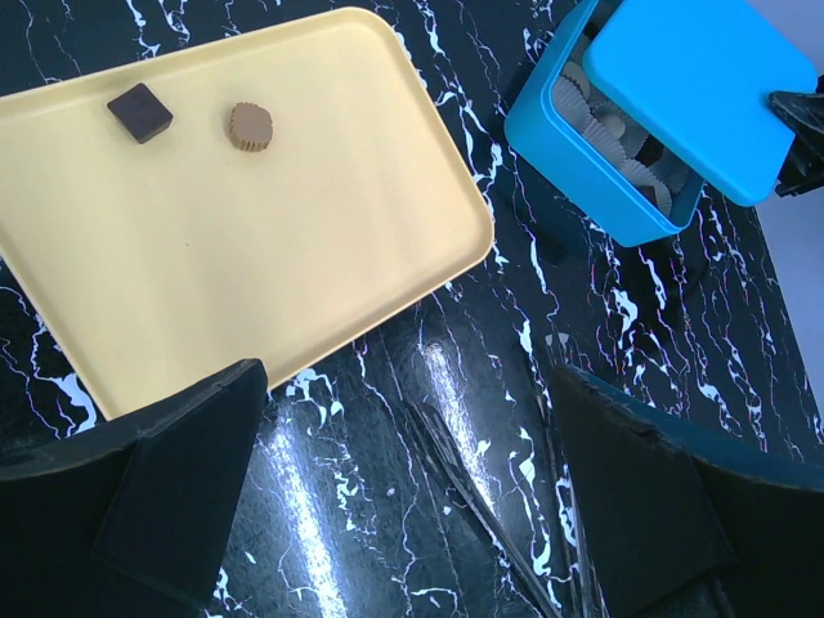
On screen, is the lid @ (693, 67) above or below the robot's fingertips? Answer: above
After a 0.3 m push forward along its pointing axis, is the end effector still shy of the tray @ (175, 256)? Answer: no
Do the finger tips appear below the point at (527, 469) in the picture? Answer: no
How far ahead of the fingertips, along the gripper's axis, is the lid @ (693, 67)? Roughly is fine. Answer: 0.33 m
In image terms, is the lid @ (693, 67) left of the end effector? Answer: no
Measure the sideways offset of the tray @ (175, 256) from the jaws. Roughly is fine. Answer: 0.15 m to the left
